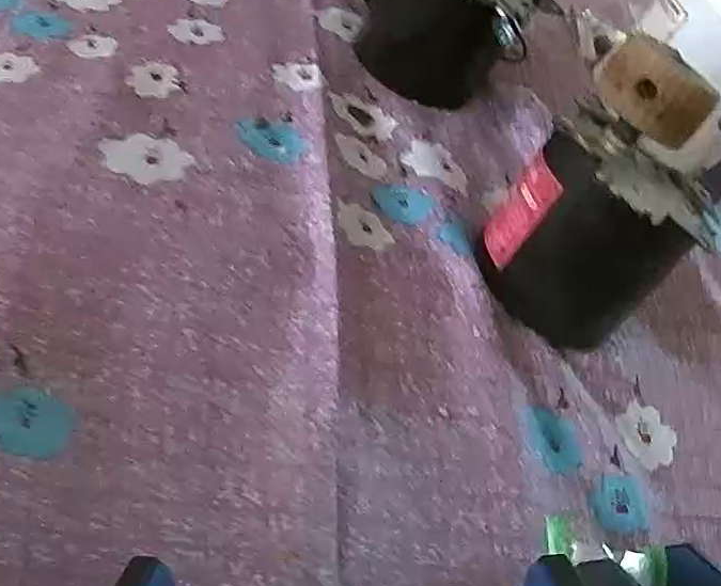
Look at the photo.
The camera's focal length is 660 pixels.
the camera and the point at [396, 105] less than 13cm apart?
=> No.
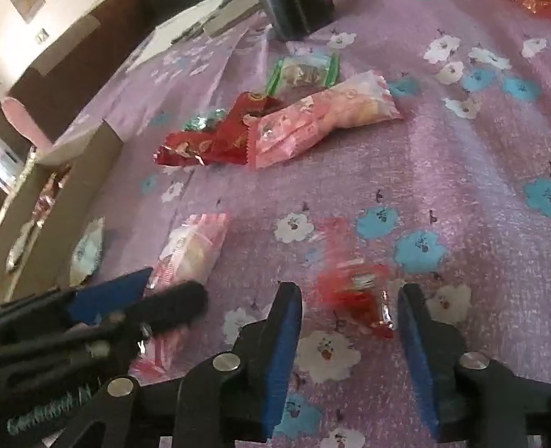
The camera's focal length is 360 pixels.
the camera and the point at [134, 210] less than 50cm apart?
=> Yes.
